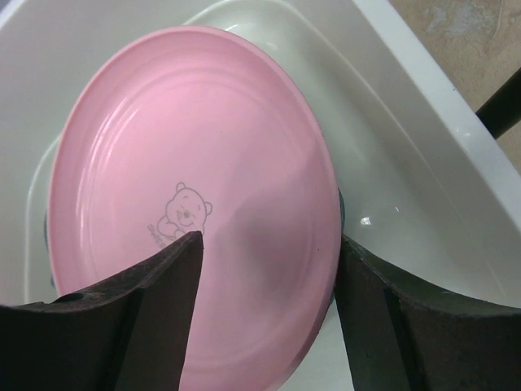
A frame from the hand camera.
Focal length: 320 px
Q1. Which way should I slide the crop box to centre the white tub at pixel x=423, y=106, right or left?
A1. right

Q2. If you had to point to where the white tub at pixel x=423, y=106 is, would you point left or right of centre?
A2. right

